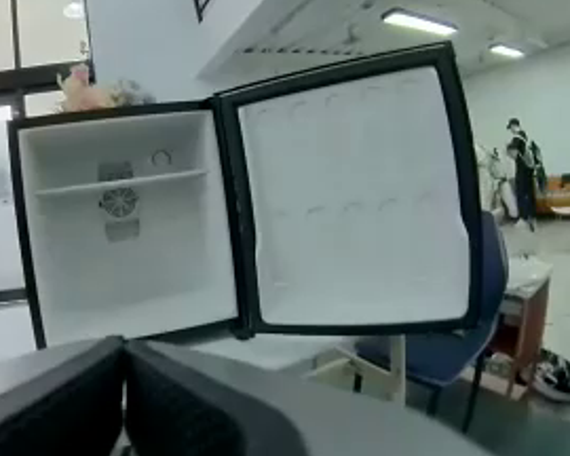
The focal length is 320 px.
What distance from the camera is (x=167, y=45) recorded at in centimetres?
329.1

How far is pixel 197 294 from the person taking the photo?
793mm

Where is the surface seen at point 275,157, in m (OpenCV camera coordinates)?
(-0.014, -0.129, 0.598)

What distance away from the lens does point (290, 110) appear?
1.914 ft

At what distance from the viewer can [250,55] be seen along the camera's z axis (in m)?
3.84

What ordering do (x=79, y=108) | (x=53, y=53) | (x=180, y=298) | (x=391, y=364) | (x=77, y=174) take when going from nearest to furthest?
(x=79, y=108), (x=77, y=174), (x=180, y=298), (x=391, y=364), (x=53, y=53)

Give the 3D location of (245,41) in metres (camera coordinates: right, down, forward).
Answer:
(-0.287, -1.972, 3.126)

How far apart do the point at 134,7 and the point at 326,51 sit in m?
2.51

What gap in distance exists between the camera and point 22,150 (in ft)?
1.40

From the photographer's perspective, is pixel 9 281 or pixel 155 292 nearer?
pixel 155 292

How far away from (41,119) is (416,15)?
4.01 m

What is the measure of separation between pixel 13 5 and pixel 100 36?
1356 millimetres

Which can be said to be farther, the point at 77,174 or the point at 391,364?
the point at 391,364

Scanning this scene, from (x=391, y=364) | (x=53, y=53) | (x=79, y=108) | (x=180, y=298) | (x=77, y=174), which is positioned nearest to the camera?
(x=79, y=108)

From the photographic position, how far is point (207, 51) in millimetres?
3381

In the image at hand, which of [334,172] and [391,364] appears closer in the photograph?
[334,172]

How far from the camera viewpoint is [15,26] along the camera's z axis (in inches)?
95.61

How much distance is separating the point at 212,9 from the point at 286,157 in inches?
138.01

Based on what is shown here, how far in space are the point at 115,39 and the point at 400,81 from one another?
3.71 meters

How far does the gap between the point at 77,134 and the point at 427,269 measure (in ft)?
2.28

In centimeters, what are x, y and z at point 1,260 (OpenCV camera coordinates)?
(-315.9, 49.9, 268.6)

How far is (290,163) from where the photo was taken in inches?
23.51

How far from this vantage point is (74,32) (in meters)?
2.85
